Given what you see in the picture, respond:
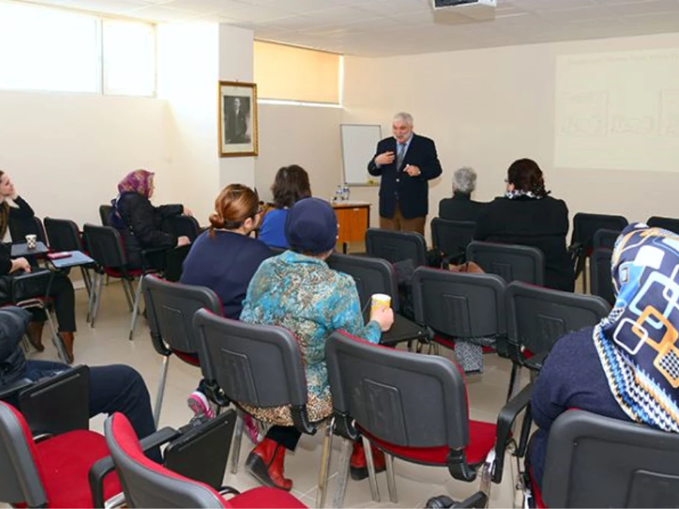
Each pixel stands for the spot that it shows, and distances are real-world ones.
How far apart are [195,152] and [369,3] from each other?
263 centimetres

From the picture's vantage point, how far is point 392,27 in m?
7.07

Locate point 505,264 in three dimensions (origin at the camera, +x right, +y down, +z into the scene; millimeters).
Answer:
(1008, 60, 4177)

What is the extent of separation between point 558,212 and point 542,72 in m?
4.46

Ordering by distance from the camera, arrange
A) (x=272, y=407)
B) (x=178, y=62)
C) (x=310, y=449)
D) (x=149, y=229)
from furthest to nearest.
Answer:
(x=178, y=62), (x=149, y=229), (x=310, y=449), (x=272, y=407)

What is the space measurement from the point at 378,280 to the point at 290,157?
17.8 feet

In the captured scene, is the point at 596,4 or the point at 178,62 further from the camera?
the point at 178,62

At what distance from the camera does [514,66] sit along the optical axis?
27.2ft

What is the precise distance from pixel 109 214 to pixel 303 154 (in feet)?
12.1

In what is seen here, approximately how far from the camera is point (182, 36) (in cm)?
725

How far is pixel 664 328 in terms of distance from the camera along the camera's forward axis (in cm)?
155

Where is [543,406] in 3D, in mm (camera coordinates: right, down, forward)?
(532, 396, 1791)

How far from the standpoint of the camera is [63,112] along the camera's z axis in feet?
21.5

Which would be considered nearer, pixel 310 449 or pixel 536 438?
pixel 536 438

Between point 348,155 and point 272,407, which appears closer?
point 272,407

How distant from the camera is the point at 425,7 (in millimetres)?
6068

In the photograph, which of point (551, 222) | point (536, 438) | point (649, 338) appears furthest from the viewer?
point (551, 222)

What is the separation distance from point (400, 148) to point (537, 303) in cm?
391

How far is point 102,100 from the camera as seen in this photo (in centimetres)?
688

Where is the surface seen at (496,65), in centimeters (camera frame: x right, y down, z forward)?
(194, -233, 844)

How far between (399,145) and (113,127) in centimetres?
299

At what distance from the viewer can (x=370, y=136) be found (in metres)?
9.65

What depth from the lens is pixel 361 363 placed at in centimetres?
219
